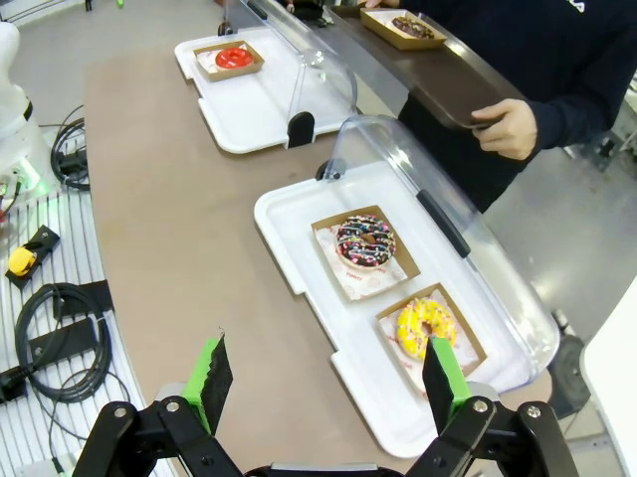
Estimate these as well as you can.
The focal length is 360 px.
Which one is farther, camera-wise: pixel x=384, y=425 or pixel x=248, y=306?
Pixel x=248, y=306
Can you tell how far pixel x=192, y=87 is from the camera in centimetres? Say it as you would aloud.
Seventy-four centimetres
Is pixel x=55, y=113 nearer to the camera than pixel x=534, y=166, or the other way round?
Pixel x=55, y=113
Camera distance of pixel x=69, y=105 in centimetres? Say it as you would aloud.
One hundred seventy-one centimetres
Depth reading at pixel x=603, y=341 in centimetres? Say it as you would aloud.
Sixty centimetres
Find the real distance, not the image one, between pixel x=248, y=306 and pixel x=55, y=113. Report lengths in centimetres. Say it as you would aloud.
Two hundred eight centimetres
